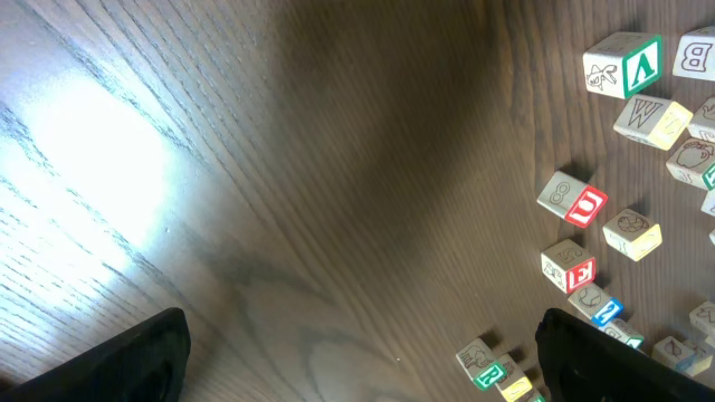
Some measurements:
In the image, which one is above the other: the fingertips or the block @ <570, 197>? The block @ <570, 197>
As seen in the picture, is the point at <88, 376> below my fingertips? Yes
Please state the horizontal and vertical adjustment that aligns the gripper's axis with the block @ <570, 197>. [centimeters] Right: 16.0 centimetres, down: 4.5 centimetres
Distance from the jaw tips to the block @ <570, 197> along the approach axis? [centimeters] 17.8 centimetres
